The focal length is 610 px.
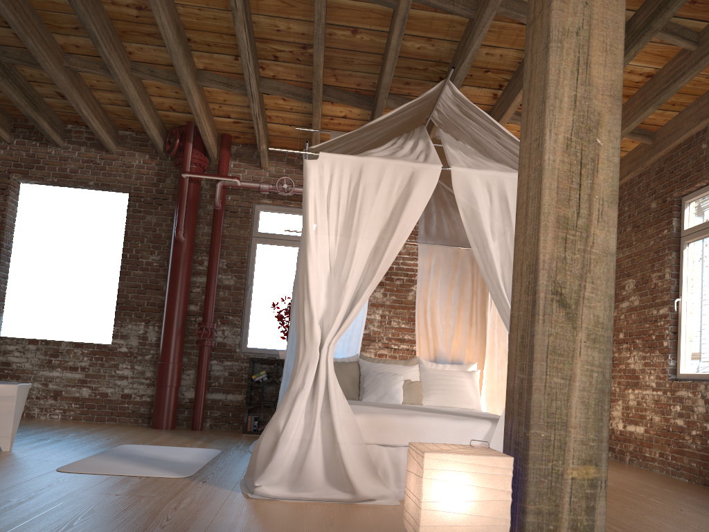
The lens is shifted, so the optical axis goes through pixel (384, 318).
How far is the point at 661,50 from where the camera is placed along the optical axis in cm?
495

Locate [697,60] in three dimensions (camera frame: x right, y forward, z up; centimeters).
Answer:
(239, 469, 198)

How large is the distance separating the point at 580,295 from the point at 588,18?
1.02 m

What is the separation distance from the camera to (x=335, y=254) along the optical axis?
3.81 metres

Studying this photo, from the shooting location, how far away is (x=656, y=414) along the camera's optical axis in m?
5.96

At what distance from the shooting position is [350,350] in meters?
5.97

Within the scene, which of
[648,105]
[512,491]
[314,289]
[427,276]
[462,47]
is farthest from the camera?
[427,276]

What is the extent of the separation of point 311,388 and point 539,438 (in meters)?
1.93

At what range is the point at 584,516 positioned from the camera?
6.80 feet

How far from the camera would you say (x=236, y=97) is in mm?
6166

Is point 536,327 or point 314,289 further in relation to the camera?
point 314,289

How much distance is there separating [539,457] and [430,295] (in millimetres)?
4082

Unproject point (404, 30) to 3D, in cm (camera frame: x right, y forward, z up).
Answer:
(13, 447, 211)

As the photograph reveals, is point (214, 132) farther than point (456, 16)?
Yes

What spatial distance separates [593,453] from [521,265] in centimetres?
73

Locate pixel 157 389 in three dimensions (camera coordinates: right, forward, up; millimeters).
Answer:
(-2478, 6664, -772)

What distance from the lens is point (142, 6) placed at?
4.81m

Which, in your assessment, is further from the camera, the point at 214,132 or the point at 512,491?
the point at 214,132

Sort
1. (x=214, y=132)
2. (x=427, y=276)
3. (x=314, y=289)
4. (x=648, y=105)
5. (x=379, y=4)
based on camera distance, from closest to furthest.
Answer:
(x=314, y=289) < (x=379, y=4) < (x=648, y=105) < (x=427, y=276) < (x=214, y=132)

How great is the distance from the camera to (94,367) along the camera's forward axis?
22.6 ft

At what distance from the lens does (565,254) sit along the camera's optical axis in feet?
7.04

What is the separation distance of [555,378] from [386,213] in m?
2.04

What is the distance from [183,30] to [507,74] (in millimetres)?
2796
